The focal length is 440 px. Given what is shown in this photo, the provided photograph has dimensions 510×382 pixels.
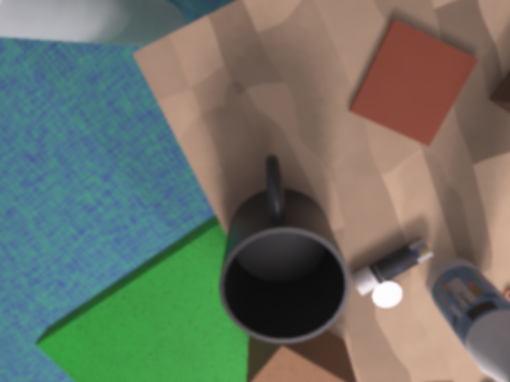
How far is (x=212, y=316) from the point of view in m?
0.382

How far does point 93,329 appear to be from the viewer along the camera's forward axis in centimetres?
38.7

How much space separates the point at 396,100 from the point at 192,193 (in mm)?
799

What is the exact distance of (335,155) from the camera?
338 millimetres

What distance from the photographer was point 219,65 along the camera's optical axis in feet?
1.049

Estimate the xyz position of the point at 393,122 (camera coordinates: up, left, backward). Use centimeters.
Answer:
(5.0, -10.1, -32.4)

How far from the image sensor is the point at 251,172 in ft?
1.124

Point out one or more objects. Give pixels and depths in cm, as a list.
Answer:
- box (303, 375): 32.3 cm
- tile (412, 83): 31.6 cm
- bottle (499, 336): 26.9 cm
- coin (387, 294): 37.0 cm
- mug (282, 267): 36.2 cm
- battery (392, 265): 34.6 cm

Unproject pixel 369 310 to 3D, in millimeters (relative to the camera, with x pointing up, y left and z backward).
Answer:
(-105, -100, -377)

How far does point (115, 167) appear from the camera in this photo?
105.7cm

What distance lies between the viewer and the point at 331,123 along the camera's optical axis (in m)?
0.331

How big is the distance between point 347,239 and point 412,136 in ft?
0.312

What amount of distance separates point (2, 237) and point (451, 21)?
3.772ft

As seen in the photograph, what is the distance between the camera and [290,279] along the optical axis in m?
0.365
